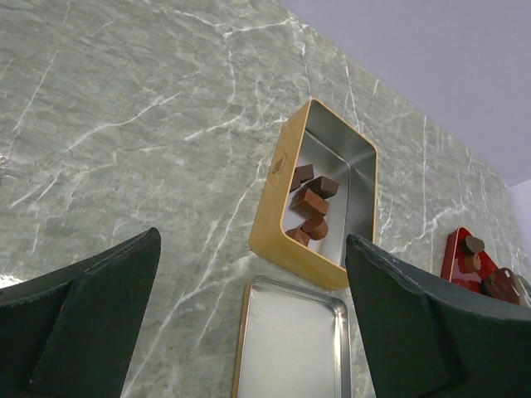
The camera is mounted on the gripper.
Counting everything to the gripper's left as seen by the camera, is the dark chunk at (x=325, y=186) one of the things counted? no
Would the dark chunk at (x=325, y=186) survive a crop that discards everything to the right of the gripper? no
